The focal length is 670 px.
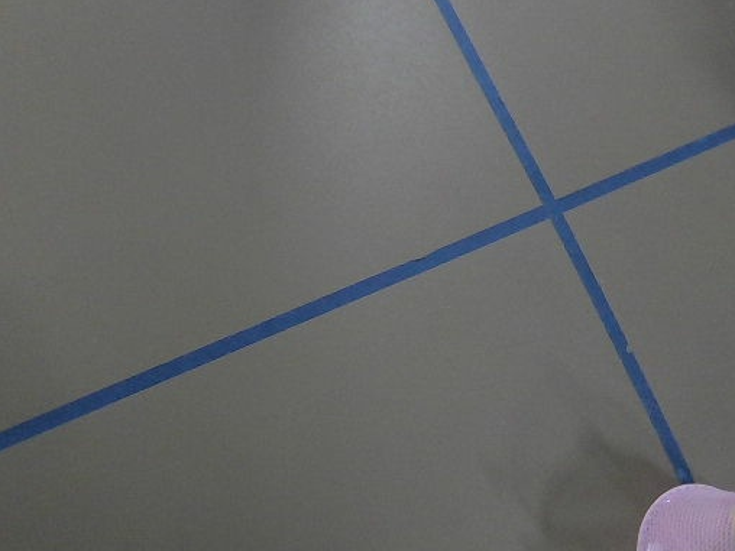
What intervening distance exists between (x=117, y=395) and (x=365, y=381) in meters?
0.147

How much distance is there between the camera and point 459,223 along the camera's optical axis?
1.451 ft

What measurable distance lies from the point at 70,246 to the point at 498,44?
316 millimetres

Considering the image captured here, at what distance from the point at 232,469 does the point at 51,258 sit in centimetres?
16.8

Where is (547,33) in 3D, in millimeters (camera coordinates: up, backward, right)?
(172, -478, 128)

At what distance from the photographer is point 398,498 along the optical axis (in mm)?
404

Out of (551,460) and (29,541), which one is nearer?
(29,541)

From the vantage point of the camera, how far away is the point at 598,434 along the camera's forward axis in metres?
0.429

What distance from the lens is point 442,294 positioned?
432 mm

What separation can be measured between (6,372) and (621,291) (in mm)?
386

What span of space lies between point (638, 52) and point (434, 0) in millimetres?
152

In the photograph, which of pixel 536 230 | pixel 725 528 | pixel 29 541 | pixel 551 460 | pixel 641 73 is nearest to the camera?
pixel 725 528

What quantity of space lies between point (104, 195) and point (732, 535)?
391 millimetres

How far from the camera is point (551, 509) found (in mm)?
416

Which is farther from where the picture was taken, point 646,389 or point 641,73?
point 641,73

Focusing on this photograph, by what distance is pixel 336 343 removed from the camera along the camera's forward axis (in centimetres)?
41.6

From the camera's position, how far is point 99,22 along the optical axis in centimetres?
43.4

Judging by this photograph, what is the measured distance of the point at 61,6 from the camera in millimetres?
433

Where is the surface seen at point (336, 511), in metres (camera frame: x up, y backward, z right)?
(-0.139, -0.398, -0.018)

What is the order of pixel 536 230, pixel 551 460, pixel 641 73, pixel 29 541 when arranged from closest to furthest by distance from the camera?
pixel 29 541 < pixel 551 460 < pixel 536 230 < pixel 641 73

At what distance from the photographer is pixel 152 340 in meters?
0.401

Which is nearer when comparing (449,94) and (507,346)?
(507,346)

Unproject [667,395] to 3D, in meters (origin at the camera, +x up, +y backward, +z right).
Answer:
(-0.077, -0.440, 0.193)
